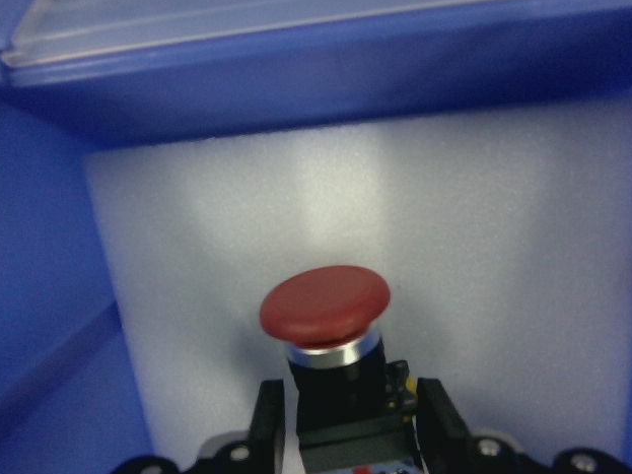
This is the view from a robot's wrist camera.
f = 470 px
Operator: whats closer to the camera the surface at (19, 368) or the surface at (539, 355)
Robot: The surface at (19, 368).
Operator: What's the distance from my viewpoint to the surface at (532, 345)?
Robot: 158 millimeters.
Operator: I'd like to know the distance between the surface at (19, 368) and the surface at (500, 115).
Robot: 150 millimeters.
Operator: Looking at this photo, what's the depth of the surface at (500, 115)?
Robot: 139 millimeters.
Operator: which of the surface at (616, 239) and the surface at (135, 98) does the camera see from farther away
Robot: The surface at (616, 239).
Operator: Say whether the surface at (280, 310) is located less than 60 millimeters from the camera that shot this. Reply YES or NO.
Robot: NO.
Operator: Distance of the surface at (135, 98) relative to the surface at (532, 345)?
Robot: 144 millimeters.
